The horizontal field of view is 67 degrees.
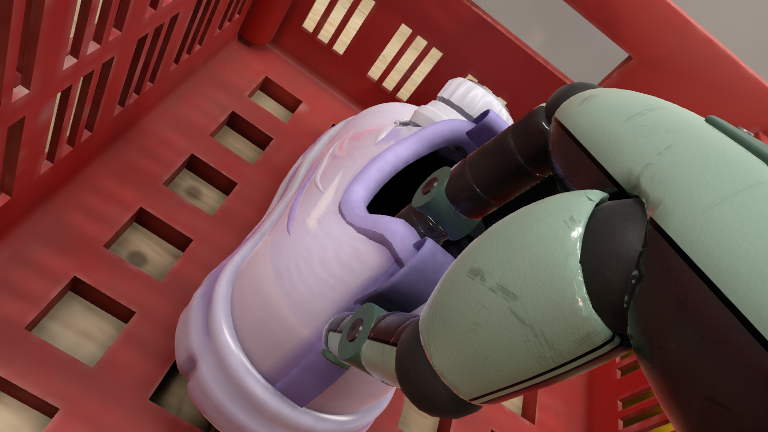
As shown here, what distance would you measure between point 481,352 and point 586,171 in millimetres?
32

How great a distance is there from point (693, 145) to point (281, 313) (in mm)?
112

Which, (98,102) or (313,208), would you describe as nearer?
(313,208)

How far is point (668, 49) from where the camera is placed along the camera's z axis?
0.298 meters

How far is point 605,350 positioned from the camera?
0.257 feet

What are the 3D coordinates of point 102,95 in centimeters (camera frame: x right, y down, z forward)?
(-10.4, -4.4, 21.3)

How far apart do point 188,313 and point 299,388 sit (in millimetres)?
47

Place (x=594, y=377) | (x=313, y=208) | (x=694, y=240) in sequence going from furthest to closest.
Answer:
(x=594, y=377), (x=313, y=208), (x=694, y=240)

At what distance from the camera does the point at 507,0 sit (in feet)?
1.609

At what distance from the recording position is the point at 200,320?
7.04 inches

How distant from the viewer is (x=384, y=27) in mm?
332

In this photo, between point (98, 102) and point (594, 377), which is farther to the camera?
point (594, 377)

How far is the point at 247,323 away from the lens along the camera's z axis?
167 mm

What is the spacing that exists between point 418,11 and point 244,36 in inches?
4.10

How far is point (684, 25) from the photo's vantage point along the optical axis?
0.947 feet

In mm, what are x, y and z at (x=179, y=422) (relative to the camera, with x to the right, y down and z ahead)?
(-73, 74, 206)

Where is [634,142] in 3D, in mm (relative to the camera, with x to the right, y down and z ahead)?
(37, -11, 84)

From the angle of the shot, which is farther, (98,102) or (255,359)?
(98,102)

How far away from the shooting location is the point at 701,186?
0.229ft

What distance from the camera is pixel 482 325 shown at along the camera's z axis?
8.4 centimetres

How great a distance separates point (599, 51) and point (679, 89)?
203 millimetres

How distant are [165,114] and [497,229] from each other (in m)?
0.238

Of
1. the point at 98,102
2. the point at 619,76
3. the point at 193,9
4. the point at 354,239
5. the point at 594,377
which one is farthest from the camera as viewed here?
the point at 594,377
